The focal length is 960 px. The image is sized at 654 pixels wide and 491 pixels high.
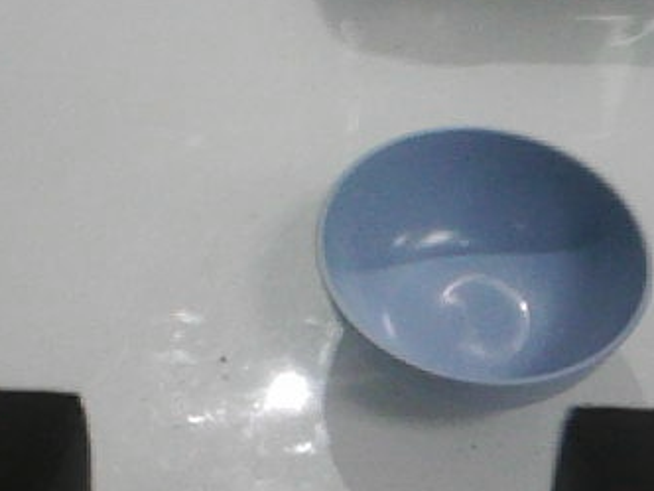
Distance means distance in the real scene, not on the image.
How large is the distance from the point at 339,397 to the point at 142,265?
11.6cm

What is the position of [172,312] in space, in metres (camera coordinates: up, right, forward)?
(-0.030, -0.070, 0.435)

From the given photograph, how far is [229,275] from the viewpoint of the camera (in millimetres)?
449

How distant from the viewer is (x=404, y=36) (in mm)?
561

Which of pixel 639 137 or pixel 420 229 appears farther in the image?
pixel 639 137

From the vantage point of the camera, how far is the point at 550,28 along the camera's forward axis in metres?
0.56

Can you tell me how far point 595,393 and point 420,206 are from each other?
0.370 ft

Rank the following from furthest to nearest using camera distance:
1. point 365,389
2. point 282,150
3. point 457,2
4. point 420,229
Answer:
point 457,2, point 282,150, point 420,229, point 365,389

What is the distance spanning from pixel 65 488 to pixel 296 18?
499mm

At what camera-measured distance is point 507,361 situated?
410 mm

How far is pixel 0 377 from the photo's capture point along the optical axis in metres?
0.41

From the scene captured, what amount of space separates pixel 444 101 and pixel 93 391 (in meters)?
0.24

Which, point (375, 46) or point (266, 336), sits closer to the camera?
point (266, 336)

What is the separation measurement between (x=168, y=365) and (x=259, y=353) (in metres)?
0.04

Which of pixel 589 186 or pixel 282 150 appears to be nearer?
pixel 589 186

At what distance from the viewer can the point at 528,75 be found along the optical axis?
21.20 inches

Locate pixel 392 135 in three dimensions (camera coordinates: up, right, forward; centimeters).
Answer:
(5.8, 3.5, 50.9)

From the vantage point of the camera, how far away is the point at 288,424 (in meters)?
0.40

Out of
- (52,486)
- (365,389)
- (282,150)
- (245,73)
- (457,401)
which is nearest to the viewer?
(52,486)

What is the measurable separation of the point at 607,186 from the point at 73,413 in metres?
0.34

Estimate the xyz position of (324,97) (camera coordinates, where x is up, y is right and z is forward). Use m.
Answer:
(0.081, -0.002, 0.528)

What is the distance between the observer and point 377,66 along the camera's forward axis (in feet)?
1.79

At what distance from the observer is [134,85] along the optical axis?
1.754 feet
